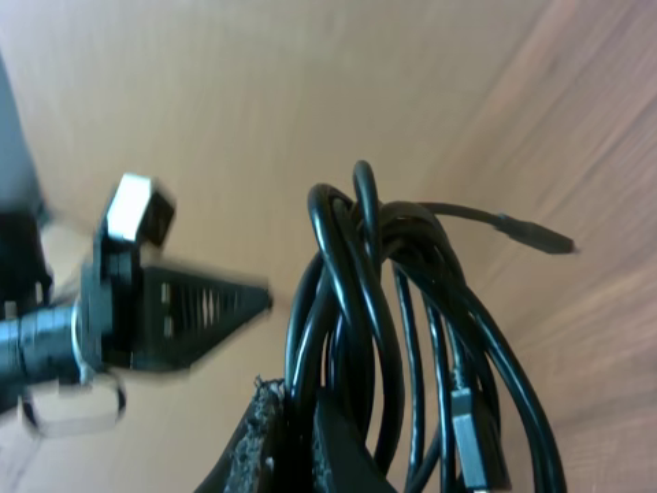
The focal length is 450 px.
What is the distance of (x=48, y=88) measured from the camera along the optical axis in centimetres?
74.4

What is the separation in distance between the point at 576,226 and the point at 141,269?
315mm

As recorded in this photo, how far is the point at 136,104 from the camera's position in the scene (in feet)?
2.412

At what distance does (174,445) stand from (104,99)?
0.715m

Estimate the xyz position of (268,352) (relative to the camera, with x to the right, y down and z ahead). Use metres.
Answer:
(-0.148, 0.262, 1.096)

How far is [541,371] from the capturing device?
0.330 metres

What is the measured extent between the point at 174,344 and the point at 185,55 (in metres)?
0.525

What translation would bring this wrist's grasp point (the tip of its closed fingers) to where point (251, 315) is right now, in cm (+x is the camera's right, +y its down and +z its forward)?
(-4.5, 1.0, 19.0)

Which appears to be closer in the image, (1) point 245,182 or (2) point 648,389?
(2) point 648,389

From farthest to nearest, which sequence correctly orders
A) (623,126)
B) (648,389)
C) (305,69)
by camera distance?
(305,69) → (623,126) → (648,389)

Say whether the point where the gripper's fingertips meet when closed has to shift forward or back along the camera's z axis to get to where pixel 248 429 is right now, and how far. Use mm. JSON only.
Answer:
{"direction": "back", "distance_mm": 24}

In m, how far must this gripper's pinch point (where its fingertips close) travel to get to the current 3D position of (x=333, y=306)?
0.023

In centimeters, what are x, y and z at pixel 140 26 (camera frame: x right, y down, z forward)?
(-27.3, -31.9, 62.7)

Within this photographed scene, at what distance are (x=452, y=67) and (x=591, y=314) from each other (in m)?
0.402

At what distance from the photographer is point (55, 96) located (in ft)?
2.486

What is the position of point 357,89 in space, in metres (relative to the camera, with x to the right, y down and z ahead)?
(0.042, -0.225, 0.639)

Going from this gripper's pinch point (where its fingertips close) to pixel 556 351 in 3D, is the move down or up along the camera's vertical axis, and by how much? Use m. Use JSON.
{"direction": "down", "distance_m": 0.040}

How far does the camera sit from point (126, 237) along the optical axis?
11.48 inches

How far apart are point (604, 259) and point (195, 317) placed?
0.902 ft

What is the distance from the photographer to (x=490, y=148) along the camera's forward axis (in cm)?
53.2

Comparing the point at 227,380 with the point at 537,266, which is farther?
the point at 227,380

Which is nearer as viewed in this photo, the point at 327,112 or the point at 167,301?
the point at 167,301

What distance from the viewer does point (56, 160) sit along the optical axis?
88.8 cm

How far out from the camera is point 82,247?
3.502 feet

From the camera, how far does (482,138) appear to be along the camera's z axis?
563 millimetres

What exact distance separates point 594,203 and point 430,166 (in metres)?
0.397

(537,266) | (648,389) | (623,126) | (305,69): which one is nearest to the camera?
(648,389)
